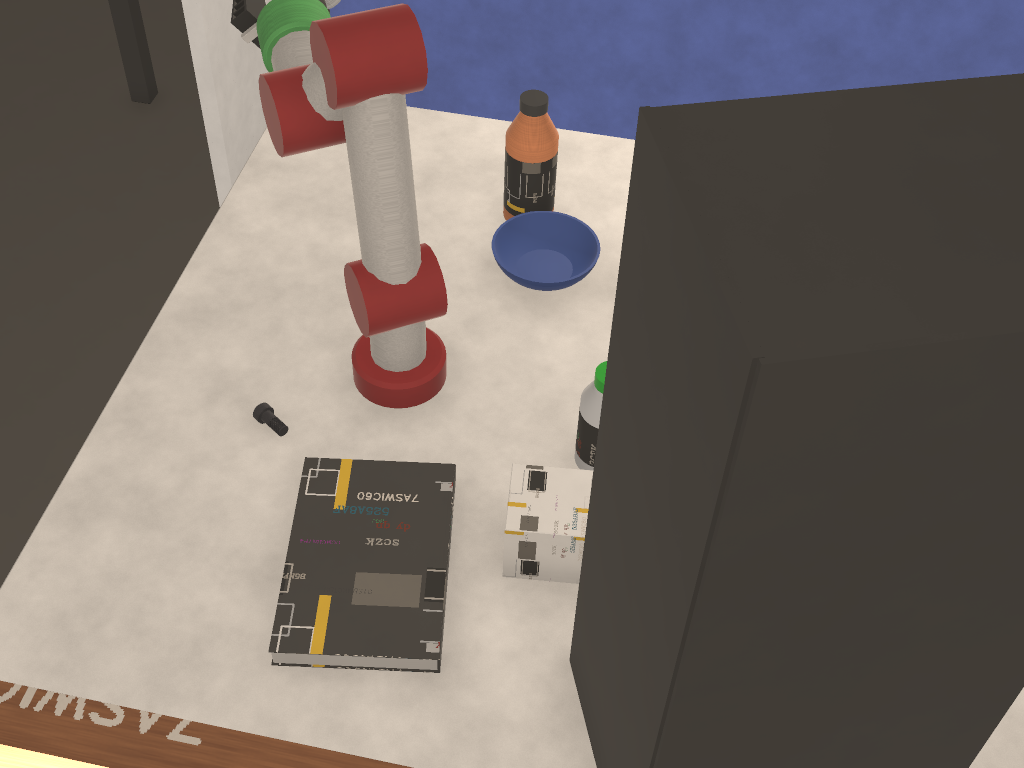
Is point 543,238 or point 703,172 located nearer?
point 703,172

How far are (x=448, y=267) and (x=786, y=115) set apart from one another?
744mm

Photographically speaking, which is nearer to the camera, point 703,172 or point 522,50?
point 703,172

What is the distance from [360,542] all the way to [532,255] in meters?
0.422

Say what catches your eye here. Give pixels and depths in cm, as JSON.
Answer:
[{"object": "bowl", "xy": [545, 250], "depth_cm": 134.4}, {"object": "book", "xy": [366, 567], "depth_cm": 103.8}]

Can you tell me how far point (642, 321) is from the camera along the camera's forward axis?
0.655 m

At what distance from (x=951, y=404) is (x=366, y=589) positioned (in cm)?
59.9

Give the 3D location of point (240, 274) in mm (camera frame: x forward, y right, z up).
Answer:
(1309, -289, 116)

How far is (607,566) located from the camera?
2.685 feet

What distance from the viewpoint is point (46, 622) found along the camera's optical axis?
101.8 centimetres

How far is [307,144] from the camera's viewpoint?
1029 millimetres

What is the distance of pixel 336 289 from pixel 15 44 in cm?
221.6

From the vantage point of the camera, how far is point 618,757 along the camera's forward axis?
0.860 meters

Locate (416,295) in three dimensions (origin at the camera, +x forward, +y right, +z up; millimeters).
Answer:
(1103, -86, 79)

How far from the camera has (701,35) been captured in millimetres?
1600

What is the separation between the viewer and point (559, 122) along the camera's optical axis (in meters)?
1.743

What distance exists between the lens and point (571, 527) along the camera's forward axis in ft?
3.323

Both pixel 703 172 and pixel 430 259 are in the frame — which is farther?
pixel 430 259
